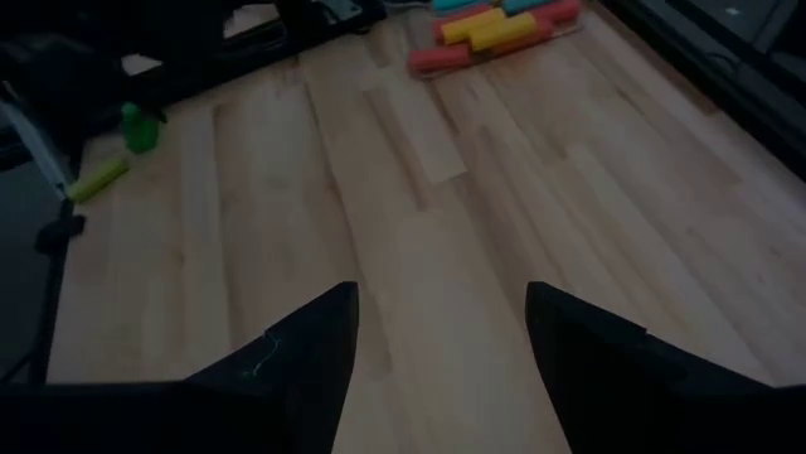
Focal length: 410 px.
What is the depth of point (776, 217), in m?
0.342
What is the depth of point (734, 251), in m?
0.334
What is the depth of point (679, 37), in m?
0.441
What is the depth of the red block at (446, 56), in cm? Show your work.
Physical size ~ 7.5 cm
Opposite edges: (408, 62), (469, 54)
Apparent size = sqrt((469 - 408)**2 + (62 - 54)**2) = 62 px
Depth = focal length * physical size / apparent size = 410 * 7.5 / 62 = 49.6 cm
